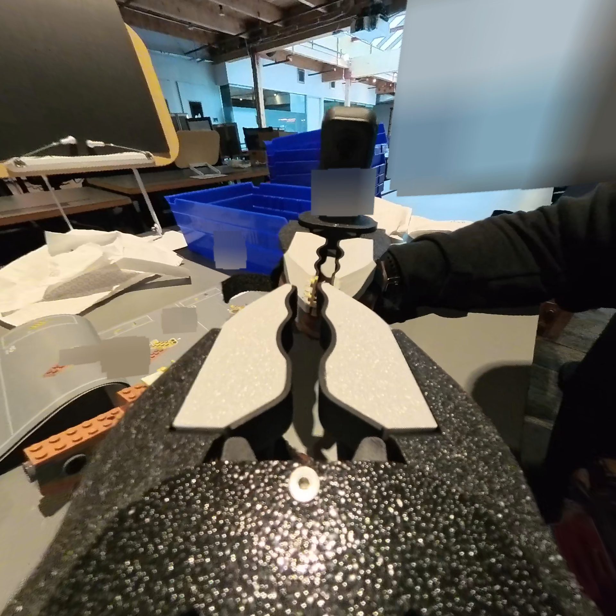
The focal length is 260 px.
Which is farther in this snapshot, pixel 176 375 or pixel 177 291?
pixel 177 291

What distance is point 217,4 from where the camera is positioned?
4.97 metres

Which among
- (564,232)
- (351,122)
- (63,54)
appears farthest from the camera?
(63,54)

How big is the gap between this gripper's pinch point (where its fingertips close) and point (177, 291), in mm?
302

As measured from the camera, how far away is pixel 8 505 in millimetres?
158

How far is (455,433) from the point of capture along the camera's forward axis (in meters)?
0.06

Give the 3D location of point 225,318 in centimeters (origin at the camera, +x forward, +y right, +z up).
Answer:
(31.4, -10.0, -1.2)

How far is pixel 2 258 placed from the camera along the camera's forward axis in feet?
4.70

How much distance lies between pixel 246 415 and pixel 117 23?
2.448ft

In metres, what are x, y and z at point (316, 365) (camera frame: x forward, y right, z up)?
(0.252, 0.008, -0.056)

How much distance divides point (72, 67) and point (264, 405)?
2.241 feet

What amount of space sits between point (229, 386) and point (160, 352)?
0.760ft

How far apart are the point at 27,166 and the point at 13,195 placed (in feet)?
6.13

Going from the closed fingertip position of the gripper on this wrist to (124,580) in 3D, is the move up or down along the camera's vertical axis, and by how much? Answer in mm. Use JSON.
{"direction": "down", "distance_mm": 51}

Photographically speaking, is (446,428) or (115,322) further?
(115,322)

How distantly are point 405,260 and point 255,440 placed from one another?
274mm

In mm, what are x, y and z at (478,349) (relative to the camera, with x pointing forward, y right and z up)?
(266, 175, -43)

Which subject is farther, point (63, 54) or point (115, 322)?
point (63, 54)

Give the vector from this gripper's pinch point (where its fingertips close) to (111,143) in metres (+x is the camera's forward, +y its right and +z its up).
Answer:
(0.338, -0.366, 0.295)

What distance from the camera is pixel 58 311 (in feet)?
1.06

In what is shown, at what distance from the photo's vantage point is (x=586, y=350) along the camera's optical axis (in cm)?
128.5

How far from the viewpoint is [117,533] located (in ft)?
0.14

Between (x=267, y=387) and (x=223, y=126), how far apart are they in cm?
330.1

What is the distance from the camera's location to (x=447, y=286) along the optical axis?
30.3cm

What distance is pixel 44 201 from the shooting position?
1.43 metres

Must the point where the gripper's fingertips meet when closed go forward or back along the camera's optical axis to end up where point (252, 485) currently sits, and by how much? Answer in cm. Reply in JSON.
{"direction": "back", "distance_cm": 9.4}

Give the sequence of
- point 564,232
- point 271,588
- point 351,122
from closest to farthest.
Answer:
1. point 271,588
2. point 351,122
3. point 564,232
